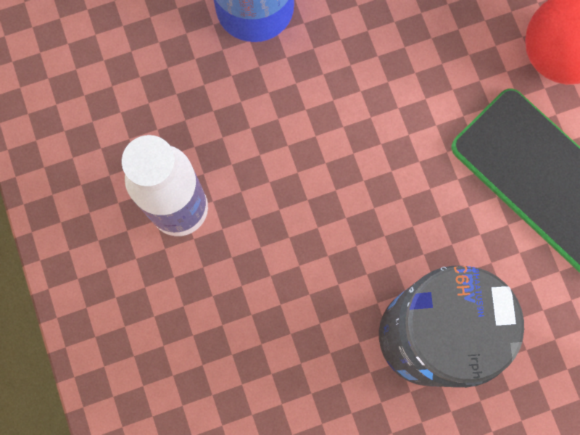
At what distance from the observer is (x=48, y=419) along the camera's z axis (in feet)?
3.915

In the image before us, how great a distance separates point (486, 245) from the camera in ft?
1.923

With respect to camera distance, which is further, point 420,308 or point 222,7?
point 222,7

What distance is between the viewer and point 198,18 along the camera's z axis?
0.621 meters

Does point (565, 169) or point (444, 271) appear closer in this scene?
point (444, 271)

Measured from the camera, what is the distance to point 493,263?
1.915 feet

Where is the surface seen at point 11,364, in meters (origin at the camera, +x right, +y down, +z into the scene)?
(-0.381, 0.201, 1.118)

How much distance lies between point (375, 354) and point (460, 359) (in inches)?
5.43

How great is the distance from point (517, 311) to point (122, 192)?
29.7 centimetres

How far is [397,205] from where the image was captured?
592 mm

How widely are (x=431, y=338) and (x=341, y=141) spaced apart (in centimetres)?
20.5

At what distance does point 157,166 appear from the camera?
1.524 ft

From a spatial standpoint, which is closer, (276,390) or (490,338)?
(490,338)

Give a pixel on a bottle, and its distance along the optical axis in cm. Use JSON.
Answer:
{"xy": [164, 185], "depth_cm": 47.2}

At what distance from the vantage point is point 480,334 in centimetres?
44.1

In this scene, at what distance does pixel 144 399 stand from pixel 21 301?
2.502 feet

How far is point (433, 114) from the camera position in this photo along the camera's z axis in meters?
0.605

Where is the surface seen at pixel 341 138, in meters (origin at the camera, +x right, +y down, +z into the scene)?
(0.038, -0.059, 0.602)
